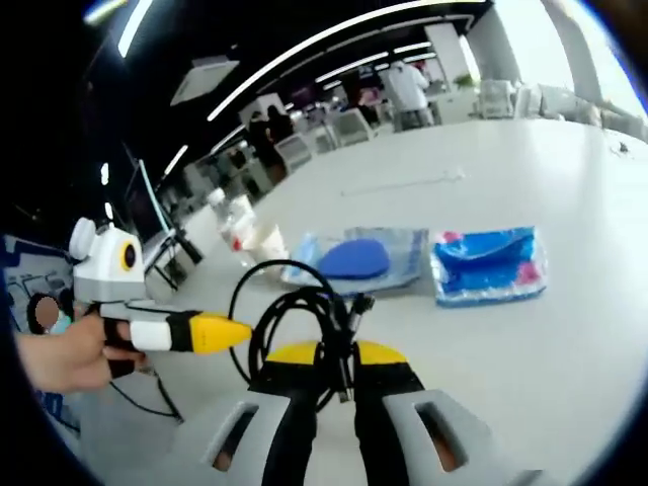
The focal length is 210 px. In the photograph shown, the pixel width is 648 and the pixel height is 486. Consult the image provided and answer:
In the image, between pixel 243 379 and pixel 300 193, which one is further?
pixel 300 193

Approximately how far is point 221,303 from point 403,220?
378 mm

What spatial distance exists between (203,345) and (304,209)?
481mm

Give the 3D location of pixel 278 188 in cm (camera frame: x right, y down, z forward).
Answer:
(-24.1, -25.5, 89.6)

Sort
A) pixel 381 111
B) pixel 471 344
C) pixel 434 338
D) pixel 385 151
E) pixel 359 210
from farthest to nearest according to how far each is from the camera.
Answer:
pixel 381 111
pixel 385 151
pixel 359 210
pixel 434 338
pixel 471 344

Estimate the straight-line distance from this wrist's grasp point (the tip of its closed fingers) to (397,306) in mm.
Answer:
115

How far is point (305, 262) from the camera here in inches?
13.48

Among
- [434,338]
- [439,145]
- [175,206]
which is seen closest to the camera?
[434,338]

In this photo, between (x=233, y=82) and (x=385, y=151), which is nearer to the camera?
(x=385, y=151)

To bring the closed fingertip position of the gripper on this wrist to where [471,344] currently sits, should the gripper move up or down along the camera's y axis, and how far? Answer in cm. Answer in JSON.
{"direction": "down", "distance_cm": 3.5}

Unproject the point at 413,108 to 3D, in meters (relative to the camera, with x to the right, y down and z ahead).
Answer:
(0.973, -1.688, 2.094)

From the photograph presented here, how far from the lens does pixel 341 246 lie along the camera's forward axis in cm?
33.5

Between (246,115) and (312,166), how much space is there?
13.481 feet

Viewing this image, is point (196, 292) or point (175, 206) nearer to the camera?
point (196, 292)

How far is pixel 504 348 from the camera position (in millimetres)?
130

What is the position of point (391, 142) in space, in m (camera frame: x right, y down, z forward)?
(0.239, -0.436, 0.796)

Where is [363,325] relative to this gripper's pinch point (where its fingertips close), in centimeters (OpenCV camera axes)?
(2.2, 3.2, 9.7)

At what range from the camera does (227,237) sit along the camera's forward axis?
345mm

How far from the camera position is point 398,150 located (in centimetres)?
66.8

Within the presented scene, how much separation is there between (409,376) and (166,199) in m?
5.175

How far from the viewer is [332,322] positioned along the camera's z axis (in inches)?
4.89

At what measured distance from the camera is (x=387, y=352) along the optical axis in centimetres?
8.7

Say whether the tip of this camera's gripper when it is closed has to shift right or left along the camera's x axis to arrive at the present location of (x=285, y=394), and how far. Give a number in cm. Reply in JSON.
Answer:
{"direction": "left", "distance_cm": 2.8}

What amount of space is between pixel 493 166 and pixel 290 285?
0.491 m

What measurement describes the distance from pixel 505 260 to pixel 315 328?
0.238 meters

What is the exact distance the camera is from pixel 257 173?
12.650 feet

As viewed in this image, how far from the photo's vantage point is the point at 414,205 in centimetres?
36.7
